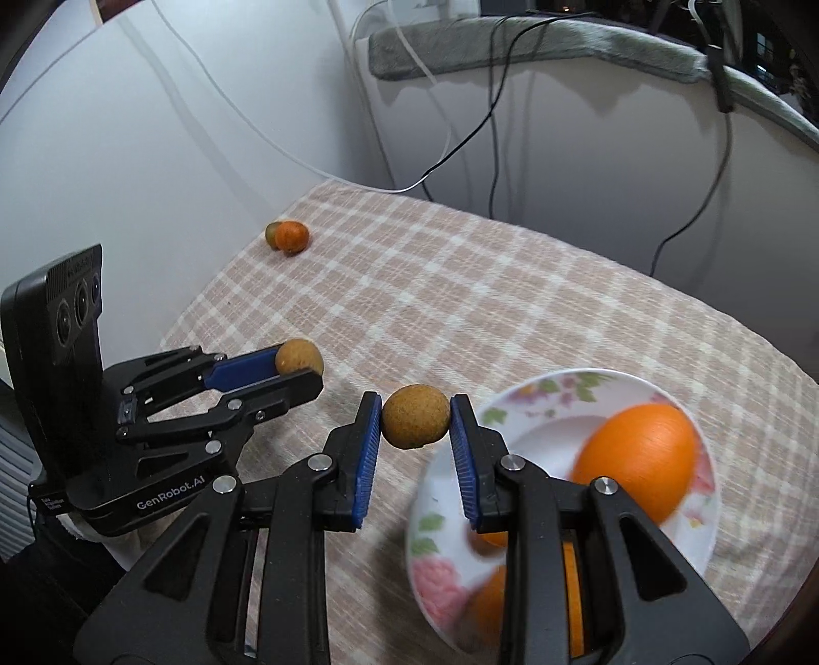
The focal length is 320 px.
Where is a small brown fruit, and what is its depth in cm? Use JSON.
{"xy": [416, 417], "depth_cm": 10.7}
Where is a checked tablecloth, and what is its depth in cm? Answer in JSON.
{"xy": [461, 307], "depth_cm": 24.3}
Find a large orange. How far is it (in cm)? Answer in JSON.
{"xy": [635, 461], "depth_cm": 9.9}
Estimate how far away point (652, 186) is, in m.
0.262
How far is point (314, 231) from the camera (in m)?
0.353
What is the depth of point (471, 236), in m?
0.283
